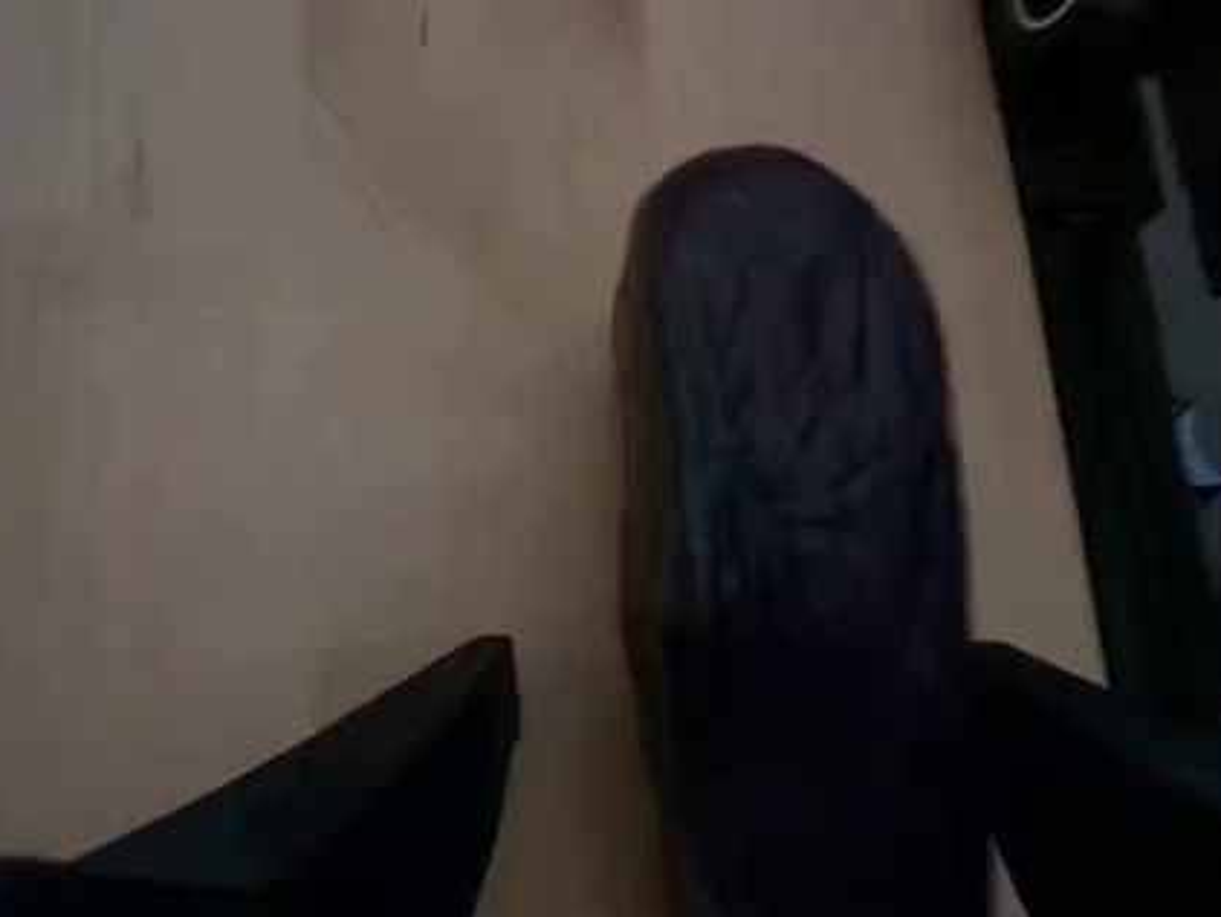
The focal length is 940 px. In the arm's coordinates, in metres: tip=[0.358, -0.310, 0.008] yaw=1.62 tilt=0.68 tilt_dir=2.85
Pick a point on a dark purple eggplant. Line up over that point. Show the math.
Dark purple eggplant: pixel (794, 551)
Going straight down, the gripper lands at: (756, 693)
Gap right in the image ~ -0.003 m
Gap up in the image ~ 0.011 m
Image right, in the arm's axes = (cos(yaw), sin(yaw)) = (cos(1.62), sin(1.62)) = (-0.049, 0.999)
Image up, in the arm's axes = (-sin(yaw), cos(yaw)) = (-0.999, -0.049)
Move = gap right * image right + gap up * image up = -0.003 * (-0.049, 0.999) + 0.011 * (-0.999, -0.049) = (-0.011, -0.004) m
New position = tip + move = (0.358, -0.310) + (-0.011, -0.004) = (0.347, -0.314) m
Length of the move = sqrt((-0.011)**2 + (-0.004)**2) = 0.012 m
Lined up before the move (within 0.02 m)? 0.012 < 0.02, so yes
